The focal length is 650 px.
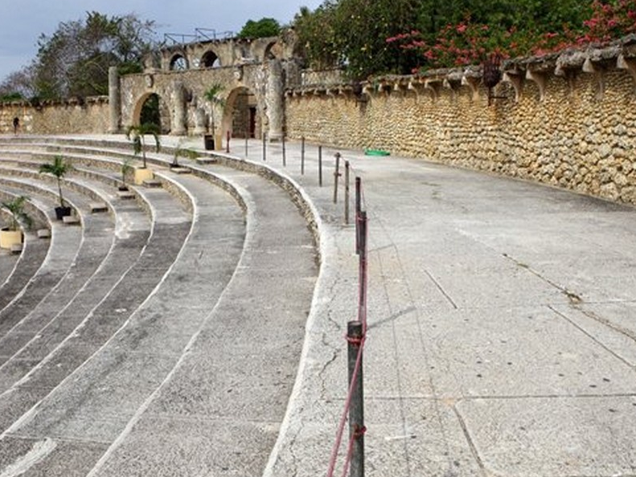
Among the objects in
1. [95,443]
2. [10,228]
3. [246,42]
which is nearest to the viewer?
[95,443]

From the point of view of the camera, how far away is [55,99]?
31329 mm

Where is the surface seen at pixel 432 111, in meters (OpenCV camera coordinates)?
(2.79, -3.10, 16.09)

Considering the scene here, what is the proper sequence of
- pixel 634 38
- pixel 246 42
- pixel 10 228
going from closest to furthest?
pixel 634 38 → pixel 10 228 → pixel 246 42

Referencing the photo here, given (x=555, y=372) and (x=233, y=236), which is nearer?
(x=555, y=372)

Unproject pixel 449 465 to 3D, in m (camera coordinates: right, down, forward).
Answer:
(0.58, 1.00, 2.93)

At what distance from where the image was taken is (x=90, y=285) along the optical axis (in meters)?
8.71

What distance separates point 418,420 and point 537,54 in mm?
10480

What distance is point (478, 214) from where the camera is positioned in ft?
30.1

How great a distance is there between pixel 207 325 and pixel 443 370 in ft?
7.24

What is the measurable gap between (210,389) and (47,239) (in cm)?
1070

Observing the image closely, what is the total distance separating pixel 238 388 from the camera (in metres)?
4.20

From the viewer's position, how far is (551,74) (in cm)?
1147

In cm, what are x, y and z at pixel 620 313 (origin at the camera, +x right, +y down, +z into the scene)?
(222, 55, 495)

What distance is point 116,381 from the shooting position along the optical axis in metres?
4.69

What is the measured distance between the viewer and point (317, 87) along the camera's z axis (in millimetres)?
22075

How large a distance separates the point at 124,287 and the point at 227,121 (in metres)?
18.5

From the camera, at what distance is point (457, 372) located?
3.91 m

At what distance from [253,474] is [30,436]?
5.08 ft

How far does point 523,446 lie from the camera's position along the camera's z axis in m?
3.08

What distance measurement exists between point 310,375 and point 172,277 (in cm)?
399

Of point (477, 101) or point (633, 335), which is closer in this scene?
point (633, 335)

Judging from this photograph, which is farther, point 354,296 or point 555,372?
point 354,296
